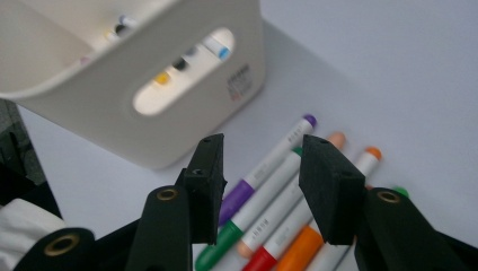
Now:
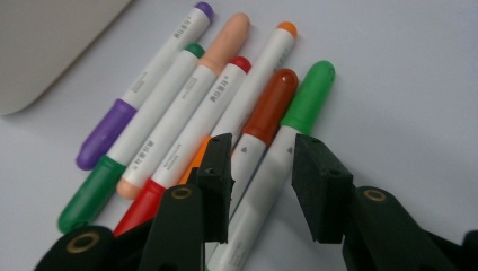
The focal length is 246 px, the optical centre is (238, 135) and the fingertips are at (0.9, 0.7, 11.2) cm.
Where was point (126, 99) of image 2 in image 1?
[248, 181]
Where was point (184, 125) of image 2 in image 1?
[289, 212]
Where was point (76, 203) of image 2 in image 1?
[207, 252]
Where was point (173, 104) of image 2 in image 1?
[282, 193]
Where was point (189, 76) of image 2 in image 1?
[296, 174]
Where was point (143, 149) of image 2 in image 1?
[260, 224]
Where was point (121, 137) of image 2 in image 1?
[241, 209]
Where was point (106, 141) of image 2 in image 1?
[231, 210]
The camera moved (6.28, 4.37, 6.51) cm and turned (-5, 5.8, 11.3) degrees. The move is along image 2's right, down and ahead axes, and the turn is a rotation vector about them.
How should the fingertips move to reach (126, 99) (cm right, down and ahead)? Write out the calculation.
Same point in image 1: (248, 181)
Lens distortion: small
With the camera's turn undone = (248, 181) rotated by (5, -5.8, -11.3) degrees = (230, 159)
Disparity in x = 230 − 126 = 104 px
Pixels from centre = 230 − 238 = -8 px
Depth = (focal length × move right − pixels from centre × move ahead) / disparity = (246 × 6.28 − (-8) × 6.51) / 104 = (1544.88 − (-52.08)) / 104 = 1596.96 / 104 = 15.4 cm
Right of the camera = (x − centre x) × depth / focal length = (126 − 238) × 15.4 / 246 = -7.0 cm
Down from the camera = (y − centre y) × depth / focal length = (99 − 135) × 15.4 / 246 = -2.3 cm
From the fingertips = (right, down, depth) − fingertips = (-7.0, -2.3, 15.4) − (0.9, 0.7, 11.2) = (-7.9, -3.0, 4.2) cm
Between the fingers? no
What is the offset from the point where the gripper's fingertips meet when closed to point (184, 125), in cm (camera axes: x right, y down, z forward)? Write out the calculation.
Same point in image 1: (289, 212)
Lens distortion: small
With the camera's turn undone = (289, 212) rotated by (5, -5.8, -11.3) degrees = (274, 179)
Disparity in x = 274 − 184 = 90 px
Pixels from centre = 274 − 238 = 36 px
Depth = (focal length × move right − pixels from centre × move ahead) / disparity = (246 × 6.28 − 36 × 6.51) / 90 = (1544.88 − 234.36) / 90 = 1310.52 / 90 = 14.6 cm
Right of the camera = (x − centre x) × depth / focal length = (184 − 238) × 14.6 / 246 = -3.2 cm
Down from the camera = (y − centre y) × depth / focal length = (125 − 135) × 14.6 / 246 = -0.6 cm
From the fingertips = (right, down, depth) − fingertips = (-3.2, -0.6, 14.6) − (0.9, 0.7, 11.2) = (-4.1, -1.3, 3.4) cm
Between the fingers? no
